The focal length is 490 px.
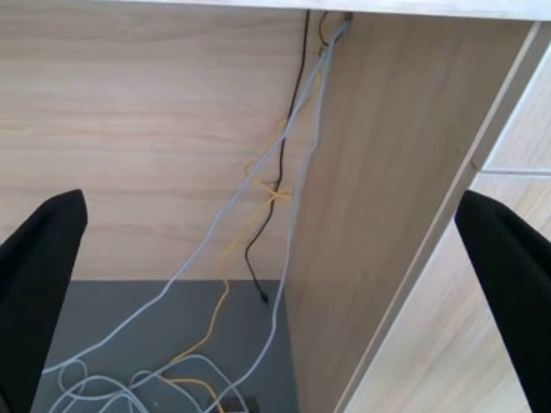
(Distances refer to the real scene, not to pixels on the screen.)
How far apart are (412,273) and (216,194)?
552 mm

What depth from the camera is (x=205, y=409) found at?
3.172 ft

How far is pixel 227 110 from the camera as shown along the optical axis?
2.813 ft

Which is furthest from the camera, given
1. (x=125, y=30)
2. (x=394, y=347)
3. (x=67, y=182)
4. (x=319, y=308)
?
(x=67, y=182)

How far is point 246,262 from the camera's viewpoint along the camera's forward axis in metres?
1.129

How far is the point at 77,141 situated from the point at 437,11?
0.720m

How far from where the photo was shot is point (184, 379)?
1.002 metres

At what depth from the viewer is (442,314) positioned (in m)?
0.535

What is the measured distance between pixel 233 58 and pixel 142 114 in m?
0.188

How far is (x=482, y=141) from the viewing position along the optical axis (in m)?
0.400

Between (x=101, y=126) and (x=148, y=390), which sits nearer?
(x=101, y=126)

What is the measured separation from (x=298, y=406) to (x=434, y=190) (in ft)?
2.247

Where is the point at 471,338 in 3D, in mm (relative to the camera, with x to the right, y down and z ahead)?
(223, 151, 573)

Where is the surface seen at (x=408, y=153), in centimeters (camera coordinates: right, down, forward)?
(13.6, -5.3, 52.1)

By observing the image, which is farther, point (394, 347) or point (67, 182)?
point (67, 182)

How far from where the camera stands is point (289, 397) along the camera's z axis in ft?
3.306

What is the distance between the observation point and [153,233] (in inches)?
41.32

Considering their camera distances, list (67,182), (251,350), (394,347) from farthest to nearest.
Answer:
(251,350), (67,182), (394,347)

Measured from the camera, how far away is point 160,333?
41.77 inches

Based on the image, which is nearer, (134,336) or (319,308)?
(319,308)

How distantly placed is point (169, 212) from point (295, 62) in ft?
1.328

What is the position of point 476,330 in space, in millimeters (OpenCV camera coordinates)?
(223, 140, 562)

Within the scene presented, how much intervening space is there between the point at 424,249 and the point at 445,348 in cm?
16.9
